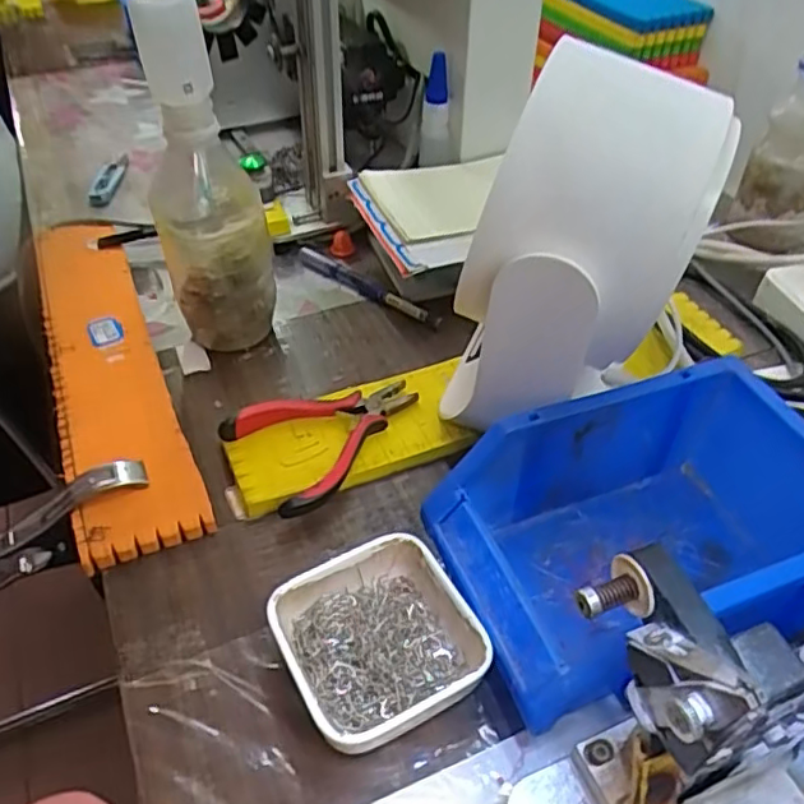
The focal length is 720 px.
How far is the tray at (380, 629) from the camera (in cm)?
32.6
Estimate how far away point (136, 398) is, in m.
0.486
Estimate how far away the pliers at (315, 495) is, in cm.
42.2
